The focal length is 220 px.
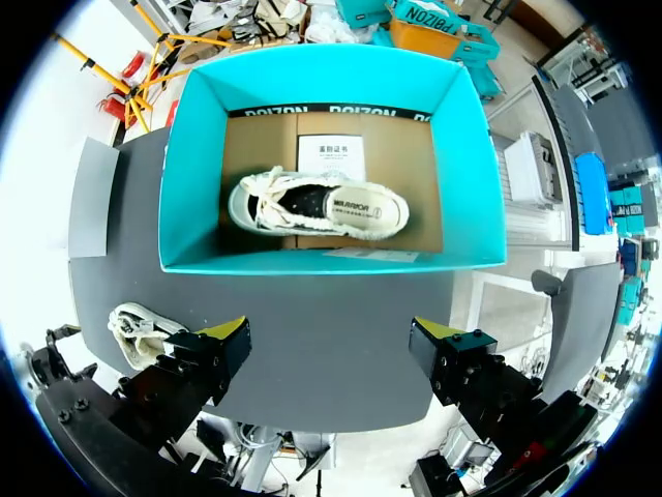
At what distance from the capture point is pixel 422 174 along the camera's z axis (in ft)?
1.122

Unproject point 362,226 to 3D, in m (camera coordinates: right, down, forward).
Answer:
(0.043, -0.029, 0.310)

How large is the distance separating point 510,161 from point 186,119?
155.1 cm

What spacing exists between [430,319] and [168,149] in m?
0.481

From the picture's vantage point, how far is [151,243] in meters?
0.344

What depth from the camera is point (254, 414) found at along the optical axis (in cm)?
35.2

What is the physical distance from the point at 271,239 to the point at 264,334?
0.168 metres

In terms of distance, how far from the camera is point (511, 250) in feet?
3.331

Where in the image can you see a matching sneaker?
(316, 203)

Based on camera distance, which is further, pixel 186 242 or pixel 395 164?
pixel 395 164

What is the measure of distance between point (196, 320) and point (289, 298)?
20.1 centimetres

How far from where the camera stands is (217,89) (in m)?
0.247

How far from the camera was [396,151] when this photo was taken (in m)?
0.342

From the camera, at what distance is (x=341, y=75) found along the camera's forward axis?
0.245 metres

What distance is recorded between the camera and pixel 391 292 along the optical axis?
0.352m

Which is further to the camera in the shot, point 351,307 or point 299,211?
point 351,307

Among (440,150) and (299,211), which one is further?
(440,150)

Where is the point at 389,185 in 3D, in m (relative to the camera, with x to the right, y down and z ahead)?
(0.094, -0.100, 0.343)
